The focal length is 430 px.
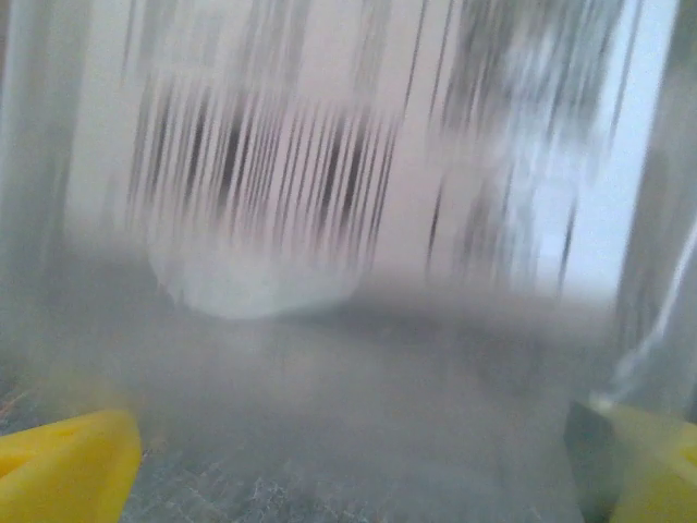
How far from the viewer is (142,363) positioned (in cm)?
35.4

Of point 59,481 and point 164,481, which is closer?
point 59,481

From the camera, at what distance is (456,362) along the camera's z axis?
0.422m

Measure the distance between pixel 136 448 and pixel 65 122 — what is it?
480 mm

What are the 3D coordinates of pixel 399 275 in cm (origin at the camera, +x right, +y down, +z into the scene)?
(6.1, 1.4, 46.9)

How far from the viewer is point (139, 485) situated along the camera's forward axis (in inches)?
11.89

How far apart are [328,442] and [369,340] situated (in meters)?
0.105

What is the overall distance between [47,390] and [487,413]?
1.214 feet

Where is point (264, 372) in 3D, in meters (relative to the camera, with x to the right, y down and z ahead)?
(-0.069, 0.096, 0.374)

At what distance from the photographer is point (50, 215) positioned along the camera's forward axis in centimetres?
42.4

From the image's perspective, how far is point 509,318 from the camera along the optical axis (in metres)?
0.471

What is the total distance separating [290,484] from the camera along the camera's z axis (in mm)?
324

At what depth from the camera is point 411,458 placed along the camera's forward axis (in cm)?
35.5

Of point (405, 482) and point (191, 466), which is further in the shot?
point (405, 482)

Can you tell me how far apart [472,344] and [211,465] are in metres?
0.269

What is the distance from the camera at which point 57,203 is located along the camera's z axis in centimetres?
43.4

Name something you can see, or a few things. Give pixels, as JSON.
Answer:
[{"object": "barcode label", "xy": [272, 163]}]

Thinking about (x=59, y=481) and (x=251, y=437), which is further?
(x=251, y=437)
